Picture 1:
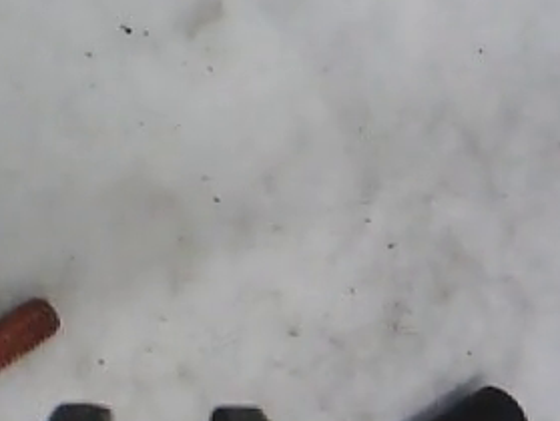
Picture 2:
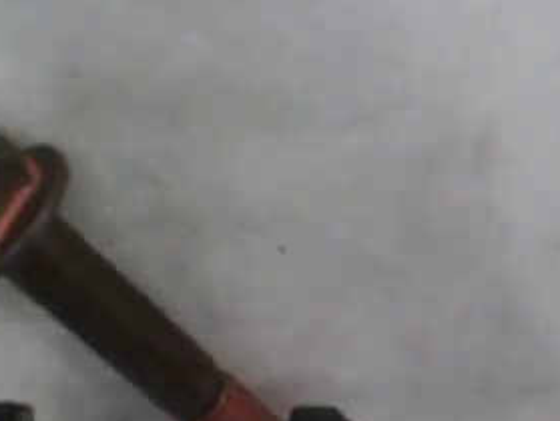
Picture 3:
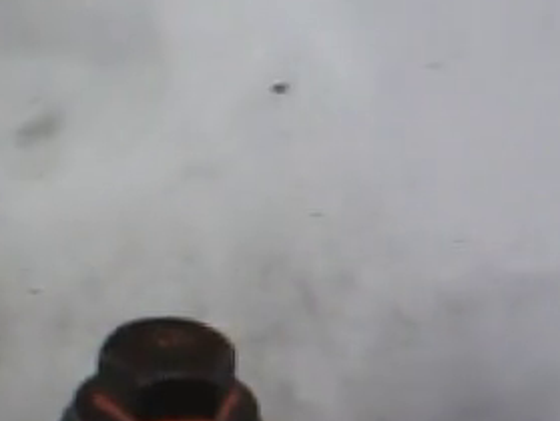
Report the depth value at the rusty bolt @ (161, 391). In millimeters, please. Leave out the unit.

97

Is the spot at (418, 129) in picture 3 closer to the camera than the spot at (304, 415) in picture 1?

no

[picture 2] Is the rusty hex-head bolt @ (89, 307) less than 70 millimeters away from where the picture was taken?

no

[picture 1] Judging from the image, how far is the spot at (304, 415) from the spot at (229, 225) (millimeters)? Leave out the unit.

56

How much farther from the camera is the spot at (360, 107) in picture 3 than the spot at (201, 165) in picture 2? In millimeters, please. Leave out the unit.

264

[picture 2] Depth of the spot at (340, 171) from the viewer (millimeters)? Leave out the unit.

129

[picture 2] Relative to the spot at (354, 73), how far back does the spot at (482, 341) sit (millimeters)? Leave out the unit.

23

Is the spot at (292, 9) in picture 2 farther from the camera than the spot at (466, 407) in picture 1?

no

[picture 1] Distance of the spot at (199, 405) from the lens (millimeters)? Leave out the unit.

239

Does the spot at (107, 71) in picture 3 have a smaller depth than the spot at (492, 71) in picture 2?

no

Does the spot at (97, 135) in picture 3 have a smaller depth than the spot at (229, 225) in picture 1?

no

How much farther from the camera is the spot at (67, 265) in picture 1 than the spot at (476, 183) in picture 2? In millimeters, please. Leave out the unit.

80

